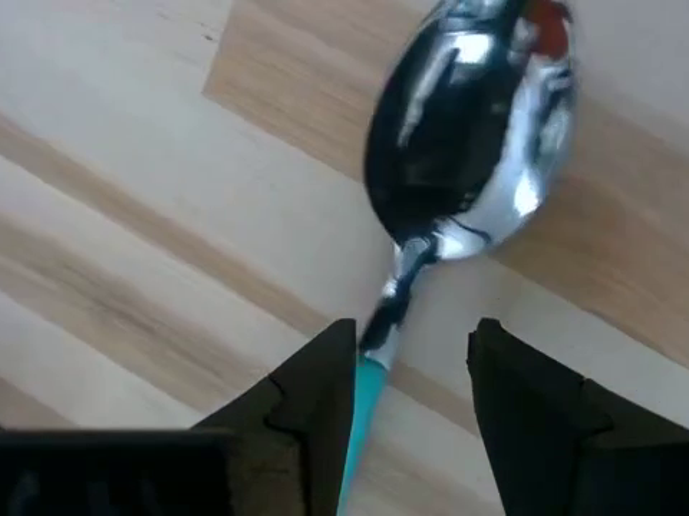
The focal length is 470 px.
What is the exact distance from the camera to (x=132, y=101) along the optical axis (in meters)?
0.12

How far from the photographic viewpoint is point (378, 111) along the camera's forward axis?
93mm

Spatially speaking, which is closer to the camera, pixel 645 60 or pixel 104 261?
pixel 645 60

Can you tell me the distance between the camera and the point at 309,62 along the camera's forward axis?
0.10m

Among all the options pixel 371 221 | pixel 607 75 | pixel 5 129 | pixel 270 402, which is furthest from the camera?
pixel 5 129

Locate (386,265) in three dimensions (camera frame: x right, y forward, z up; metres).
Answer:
(0.010, 0.111, -0.002)

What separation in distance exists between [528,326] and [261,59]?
0.282 feet

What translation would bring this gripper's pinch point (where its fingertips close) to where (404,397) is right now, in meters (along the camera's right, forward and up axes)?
(0.000, 0.012, -0.017)

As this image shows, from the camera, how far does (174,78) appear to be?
112 millimetres

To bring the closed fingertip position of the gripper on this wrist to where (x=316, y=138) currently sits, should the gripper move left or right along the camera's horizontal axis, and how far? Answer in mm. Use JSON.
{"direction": "left", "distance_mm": 22}

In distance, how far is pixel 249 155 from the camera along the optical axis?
4.43 inches

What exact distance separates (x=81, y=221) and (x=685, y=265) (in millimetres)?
150

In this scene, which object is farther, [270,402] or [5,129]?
[5,129]

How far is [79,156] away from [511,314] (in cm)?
11.7

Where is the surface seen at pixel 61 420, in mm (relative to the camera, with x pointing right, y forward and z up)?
(-94, 158, -54)

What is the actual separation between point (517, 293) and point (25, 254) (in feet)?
0.46

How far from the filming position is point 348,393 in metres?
0.09

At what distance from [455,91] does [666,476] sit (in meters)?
0.07

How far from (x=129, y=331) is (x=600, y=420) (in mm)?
125

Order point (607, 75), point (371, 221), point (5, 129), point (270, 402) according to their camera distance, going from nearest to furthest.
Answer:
point (270, 402) < point (607, 75) < point (371, 221) < point (5, 129)

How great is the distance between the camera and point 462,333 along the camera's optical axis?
0.11 m

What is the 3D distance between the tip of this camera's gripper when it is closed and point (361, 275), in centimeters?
2.0

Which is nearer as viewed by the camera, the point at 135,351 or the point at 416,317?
the point at 416,317

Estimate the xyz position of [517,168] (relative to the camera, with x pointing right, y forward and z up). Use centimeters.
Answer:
(3.3, 8.7, 1.7)

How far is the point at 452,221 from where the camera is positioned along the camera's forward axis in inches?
3.74

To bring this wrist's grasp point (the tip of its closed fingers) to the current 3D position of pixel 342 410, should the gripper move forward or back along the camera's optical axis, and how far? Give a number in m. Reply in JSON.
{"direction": "back", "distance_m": 0.023}

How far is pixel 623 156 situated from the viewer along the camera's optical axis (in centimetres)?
9.0
